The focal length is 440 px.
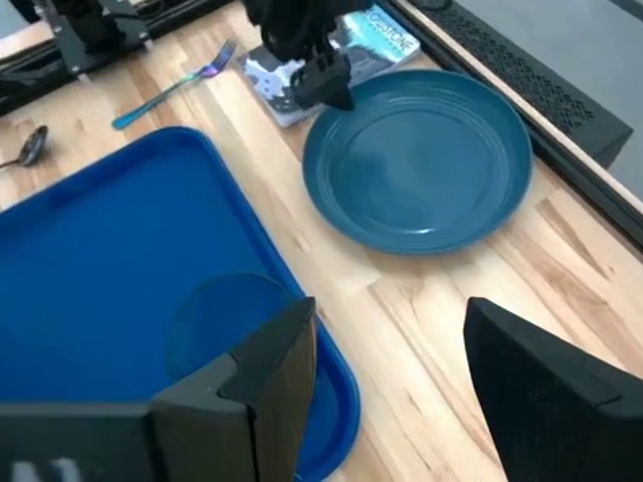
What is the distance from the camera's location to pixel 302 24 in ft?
1.356

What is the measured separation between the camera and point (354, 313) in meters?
0.441

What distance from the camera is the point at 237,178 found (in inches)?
21.50

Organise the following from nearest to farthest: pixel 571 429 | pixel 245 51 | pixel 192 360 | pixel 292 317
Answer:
pixel 571 429 → pixel 292 317 → pixel 192 360 → pixel 245 51

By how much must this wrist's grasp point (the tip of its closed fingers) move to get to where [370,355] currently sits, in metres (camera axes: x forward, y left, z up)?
(0.311, -0.030, -0.091)

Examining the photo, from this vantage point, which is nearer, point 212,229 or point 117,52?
point 212,229

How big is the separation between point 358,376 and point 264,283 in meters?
0.141

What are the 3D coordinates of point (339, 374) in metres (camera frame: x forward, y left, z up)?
(0.400, -0.017, -0.122)

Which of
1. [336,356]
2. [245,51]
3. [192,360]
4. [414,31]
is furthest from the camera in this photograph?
[245,51]

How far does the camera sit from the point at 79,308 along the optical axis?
503 mm

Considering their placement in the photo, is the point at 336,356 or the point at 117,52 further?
the point at 117,52

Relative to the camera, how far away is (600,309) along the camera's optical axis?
0.399m

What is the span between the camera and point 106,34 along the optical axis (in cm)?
68.4

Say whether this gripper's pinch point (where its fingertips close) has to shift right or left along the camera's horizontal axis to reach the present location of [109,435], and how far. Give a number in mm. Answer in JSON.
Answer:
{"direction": "left", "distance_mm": 35}

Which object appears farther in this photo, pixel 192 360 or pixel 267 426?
pixel 192 360

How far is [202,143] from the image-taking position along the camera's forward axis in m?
0.561

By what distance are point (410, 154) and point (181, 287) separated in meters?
0.303

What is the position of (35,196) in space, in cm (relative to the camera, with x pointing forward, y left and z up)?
(56.9, 35.9, 5.6)

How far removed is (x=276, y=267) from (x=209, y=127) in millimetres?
243

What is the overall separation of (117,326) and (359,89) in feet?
1.295

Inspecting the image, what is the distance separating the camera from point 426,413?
387 mm

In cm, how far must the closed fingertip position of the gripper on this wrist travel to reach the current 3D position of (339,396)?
31.9

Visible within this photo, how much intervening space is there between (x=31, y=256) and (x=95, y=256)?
87mm

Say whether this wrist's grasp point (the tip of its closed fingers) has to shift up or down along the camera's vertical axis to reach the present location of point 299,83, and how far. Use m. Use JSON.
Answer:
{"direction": "up", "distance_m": 0.169}

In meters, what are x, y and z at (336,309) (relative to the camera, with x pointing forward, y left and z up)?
(0.446, -0.016, -0.070)

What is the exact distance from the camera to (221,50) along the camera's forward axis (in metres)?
0.658

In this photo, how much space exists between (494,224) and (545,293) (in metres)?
0.084
